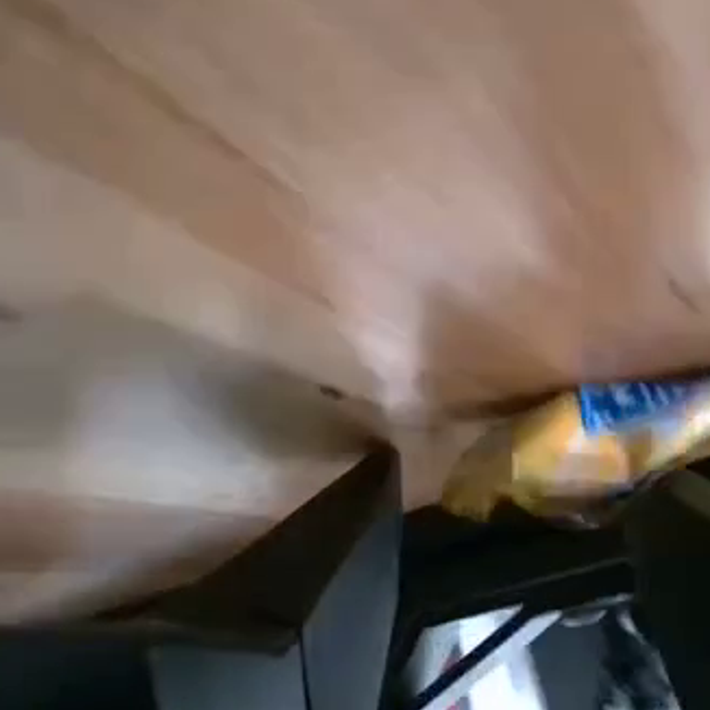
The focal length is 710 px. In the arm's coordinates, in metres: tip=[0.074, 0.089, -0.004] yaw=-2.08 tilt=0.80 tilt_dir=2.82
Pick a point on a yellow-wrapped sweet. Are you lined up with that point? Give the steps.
Yellow-wrapped sweet: at (639, 445)
Where the gripper would land if lowered straight down: (508, 419)
Gap right in the picture ≈ 0.016 m
Gap up in the picture ≈ 0.011 m (measured in the arm's xy plane; from this camera angle, the point appears below the landing spot)
Picture right, in the arm's axes = (cos(yaw), sin(yaw)) = (cos(-2.08), sin(-2.08)) = (-0.487, -0.873)
Picture up, in the arm's axes = (-sin(yaw), cos(yaw)) = (0.873, -0.487)
Move = gap right × picture right + gap up × picture up = 0.016 × (-0.487, -0.873) + 0.011 × (0.873, -0.487) = (0.002, -0.019) m
Goal = tip + move = (0.074, 0.089) + (0.002, -0.019) = (0.076, 0.070) m
Distance to move = √(0.002² + (-0.019)²) = 0.019 m
Lined up (within 0.02 m)? 0.019 < 0.02, so yes
